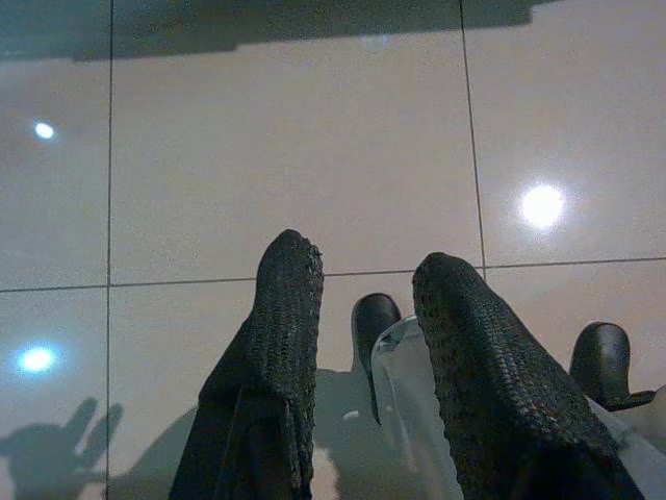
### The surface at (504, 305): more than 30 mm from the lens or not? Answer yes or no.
yes

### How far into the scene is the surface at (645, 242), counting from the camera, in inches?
I'd estimate 23.7 in.

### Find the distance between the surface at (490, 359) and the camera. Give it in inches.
2.6 in.

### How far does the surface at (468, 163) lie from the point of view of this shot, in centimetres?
Looks like 63.3 cm.

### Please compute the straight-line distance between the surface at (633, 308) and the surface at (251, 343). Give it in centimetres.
~69.1 cm

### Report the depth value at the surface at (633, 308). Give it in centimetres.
That's 59.9 cm.

